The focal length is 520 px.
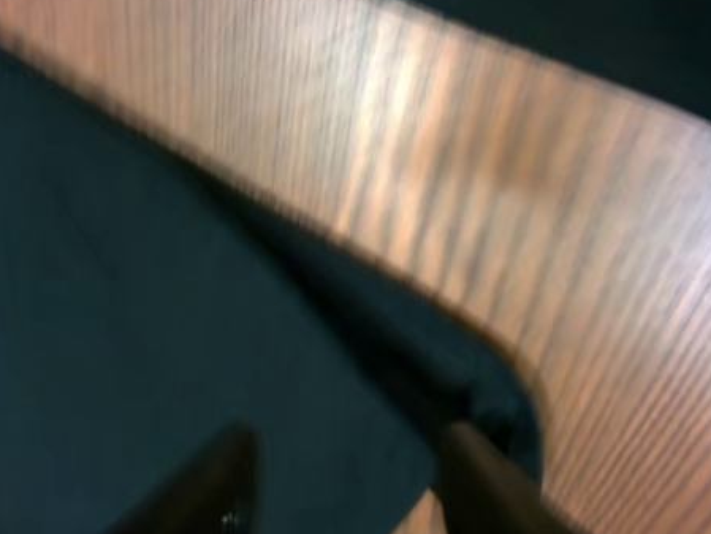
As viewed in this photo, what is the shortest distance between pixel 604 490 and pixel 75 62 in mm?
253

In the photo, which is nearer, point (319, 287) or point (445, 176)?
point (445, 176)

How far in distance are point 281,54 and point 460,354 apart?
11.9 cm

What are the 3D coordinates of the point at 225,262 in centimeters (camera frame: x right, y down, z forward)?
(-5.0, -0.2, 19.7)

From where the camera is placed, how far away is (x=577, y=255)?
162 millimetres

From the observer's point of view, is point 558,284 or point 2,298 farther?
point 2,298

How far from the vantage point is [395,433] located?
21.6cm

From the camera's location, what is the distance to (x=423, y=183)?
0.164 m

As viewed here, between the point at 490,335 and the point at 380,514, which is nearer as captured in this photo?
the point at 490,335

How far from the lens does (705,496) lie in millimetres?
192

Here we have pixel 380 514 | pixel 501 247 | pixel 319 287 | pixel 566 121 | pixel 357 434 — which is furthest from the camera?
pixel 380 514

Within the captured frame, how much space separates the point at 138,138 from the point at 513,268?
139mm

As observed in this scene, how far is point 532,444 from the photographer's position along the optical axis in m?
0.201

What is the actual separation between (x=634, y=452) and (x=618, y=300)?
0.214 feet

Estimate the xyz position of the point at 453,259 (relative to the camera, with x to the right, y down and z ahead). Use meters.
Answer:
(0.033, -0.003, 0.173)

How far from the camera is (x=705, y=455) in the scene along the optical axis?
18.3cm

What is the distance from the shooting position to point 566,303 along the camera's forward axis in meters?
0.171

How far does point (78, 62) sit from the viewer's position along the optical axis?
17.5 cm

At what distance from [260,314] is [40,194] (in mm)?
103

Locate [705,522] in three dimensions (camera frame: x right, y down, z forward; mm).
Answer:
(133, 97, 197)

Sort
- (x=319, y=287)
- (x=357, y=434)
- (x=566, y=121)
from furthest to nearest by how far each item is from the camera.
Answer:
(x=357, y=434) > (x=319, y=287) > (x=566, y=121)

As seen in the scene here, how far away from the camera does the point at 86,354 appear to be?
0.792 feet

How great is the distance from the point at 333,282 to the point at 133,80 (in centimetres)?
9.9
